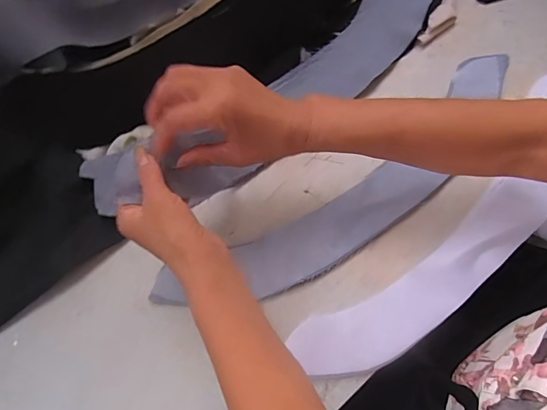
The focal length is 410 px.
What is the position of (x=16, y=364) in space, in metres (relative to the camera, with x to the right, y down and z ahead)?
(-0.248, 0.159, 0.427)

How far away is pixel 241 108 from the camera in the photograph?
0.320 m

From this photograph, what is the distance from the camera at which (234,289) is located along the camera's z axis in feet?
1.027

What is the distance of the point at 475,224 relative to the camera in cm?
41.1

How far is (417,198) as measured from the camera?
426 millimetres

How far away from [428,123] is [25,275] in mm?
425

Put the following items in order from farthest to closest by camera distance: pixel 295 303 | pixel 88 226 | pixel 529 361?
pixel 88 226, pixel 295 303, pixel 529 361

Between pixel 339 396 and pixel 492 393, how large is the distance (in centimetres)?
13.7

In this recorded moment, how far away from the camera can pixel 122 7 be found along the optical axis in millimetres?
469

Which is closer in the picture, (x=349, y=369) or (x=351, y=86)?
(x=349, y=369)

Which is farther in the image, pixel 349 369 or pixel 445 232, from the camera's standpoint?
pixel 445 232

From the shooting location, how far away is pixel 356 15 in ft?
1.747

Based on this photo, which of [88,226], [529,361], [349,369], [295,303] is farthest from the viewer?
[88,226]

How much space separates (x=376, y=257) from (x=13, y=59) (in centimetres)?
43.4

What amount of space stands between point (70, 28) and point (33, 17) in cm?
3.3

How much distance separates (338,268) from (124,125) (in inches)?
12.31

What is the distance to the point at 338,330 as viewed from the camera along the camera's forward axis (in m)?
0.387

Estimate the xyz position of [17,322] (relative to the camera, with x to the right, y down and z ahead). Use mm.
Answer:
(-253, 121, 440)

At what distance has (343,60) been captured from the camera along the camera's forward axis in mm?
495

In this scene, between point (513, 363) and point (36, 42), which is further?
point (36, 42)

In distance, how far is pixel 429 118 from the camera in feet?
1.092

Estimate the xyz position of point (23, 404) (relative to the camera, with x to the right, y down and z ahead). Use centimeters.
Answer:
(-23.6, 19.3, 41.3)

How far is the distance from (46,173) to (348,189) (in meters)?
0.328
